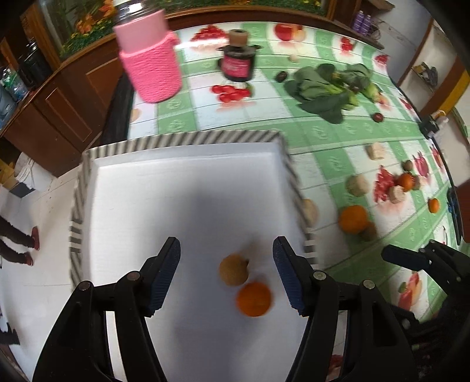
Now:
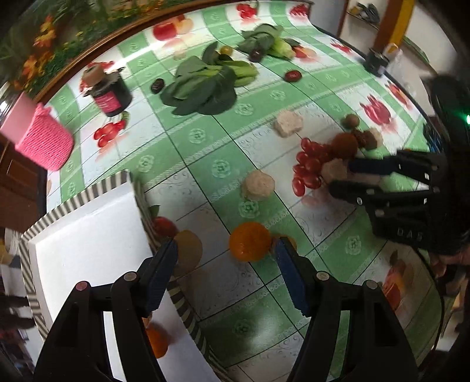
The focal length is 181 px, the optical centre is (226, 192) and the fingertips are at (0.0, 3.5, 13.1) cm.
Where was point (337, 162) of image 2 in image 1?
[399, 189]
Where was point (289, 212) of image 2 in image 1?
[369, 210]
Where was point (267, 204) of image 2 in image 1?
[359, 200]
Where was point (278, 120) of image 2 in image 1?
[373, 146]
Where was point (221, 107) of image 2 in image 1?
[334, 119]
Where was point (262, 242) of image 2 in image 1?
[363, 224]
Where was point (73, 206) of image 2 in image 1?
[202, 140]
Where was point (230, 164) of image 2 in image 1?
[341, 163]
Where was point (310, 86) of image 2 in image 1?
[386, 129]
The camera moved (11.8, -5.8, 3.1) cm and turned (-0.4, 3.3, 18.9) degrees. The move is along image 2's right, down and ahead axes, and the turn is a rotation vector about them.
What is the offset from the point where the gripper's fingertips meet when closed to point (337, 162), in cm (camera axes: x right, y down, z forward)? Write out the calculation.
Same point in image 1: (399, 189)
Lens distortion: too large to triangulate
Estimated depth ~ 15.7 cm
Right of the camera ~ 11.2 cm
Down from the camera ~ -3.1 cm
Offset = (right, down, depth) - fingertips = (11.2, -3.1, 15.7) - (0.0, 3.5, 13.1) = (11.2, -6.6, 2.6) cm
Between the fingers? no
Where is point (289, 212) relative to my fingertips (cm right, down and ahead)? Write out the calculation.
Same point in image 1: (369, 210)
Lens distortion: too large to triangulate
Estimated depth ~ 16.4 cm
Right of the camera ~ 5.9 cm
Down from the camera ~ 1.8 cm
Offset = (right, down, depth) - fingertips = (5.9, 1.8, 16.4) - (0.0, 3.5, 13.1) = (5.9, -1.7, 3.3) cm
Between the fingers? no
